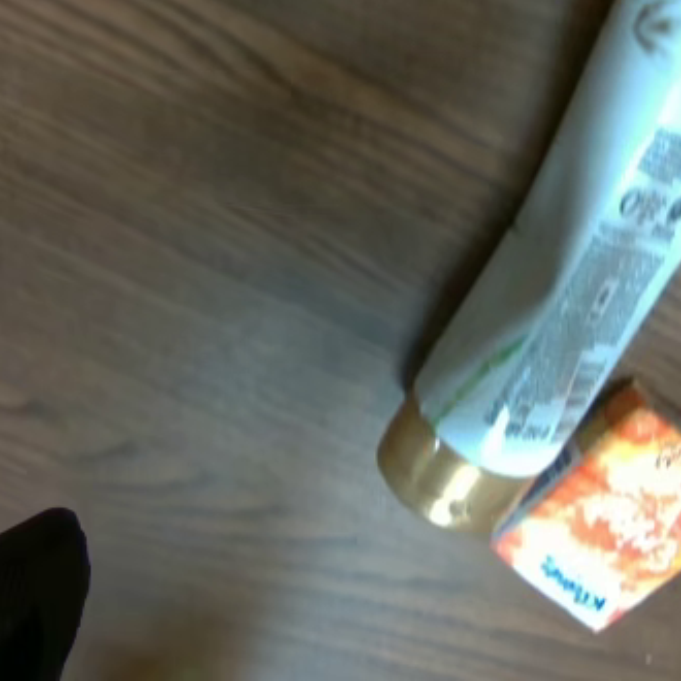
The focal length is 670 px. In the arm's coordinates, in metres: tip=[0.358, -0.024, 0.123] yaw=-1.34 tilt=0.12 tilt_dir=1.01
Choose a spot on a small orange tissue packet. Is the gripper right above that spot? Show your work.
Small orange tissue packet: pixel (636, 502)
Where the gripper would land: (457, 269)
Error right in the picture ≈ 0.059 m
Error up in the picture ≈ -0.067 m
Picture right, in the arm's axes = (cos(yaw), sin(yaw)) = (cos(-1.34), sin(-1.34)) = (0.229, -0.973)
Picture up, in the arm's axes = (-sin(yaw), cos(yaw)) = (0.973, 0.229)
Move = error right × picture right + error up × picture up = 0.059 × (0.229, -0.973) + (-0.067) × (0.973, 0.229) = (-0.052, -0.073) m
Goal = tip + move = (0.358, -0.024) + (-0.052, -0.073) = (0.306, -0.097) m
Distance to move = √((-0.052)² + (-0.073)²) = 0.090 m
Lined up (within 0.02 m)? 0.090 ≥ 0.02, so no
